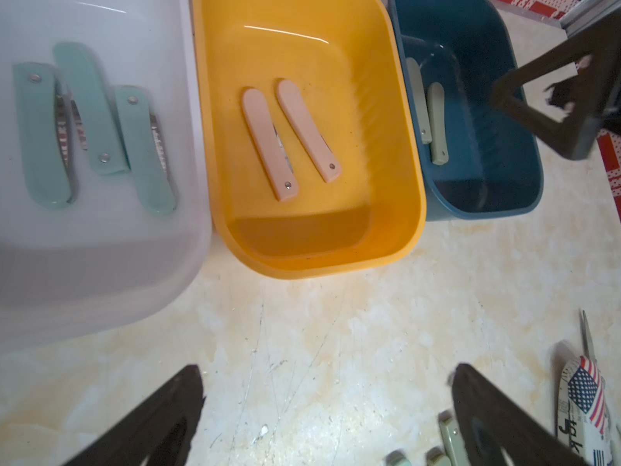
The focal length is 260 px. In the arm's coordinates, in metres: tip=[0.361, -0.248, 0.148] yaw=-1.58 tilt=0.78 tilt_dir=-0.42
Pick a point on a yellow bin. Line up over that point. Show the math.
Yellow bin: pixel (351, 224)
Where the gripper would land: (264, 331)
Offset right in the image ≈ 0.079 m
Offset up in the image ≈ 0.091 m
Image right, in the arm's axes = (cos(yaw), sin(yaw)) = (cos(-1.58), sin(-1.58)) = (-0.009, -1.000)
Image up, in the arm's axes = (-sin(yaw), cos(yaw)) = (1.000, -0.009)
Move = offset right × image right + offset up × image up = 0.079 × (-0.009, -1.000) + 0.091 × (1.000, -0.009) = (0.090, -0.080) m
Goal = tip + move = (0.361, -0.248) + (0.090, -0.080) = (0.451, -0.328) m
Distance to move = √(0.090² + (-0.080)²) = 0.120 m
Lined up before moving (within 0.02 m)? 0.120 ≥ 0.02, so no
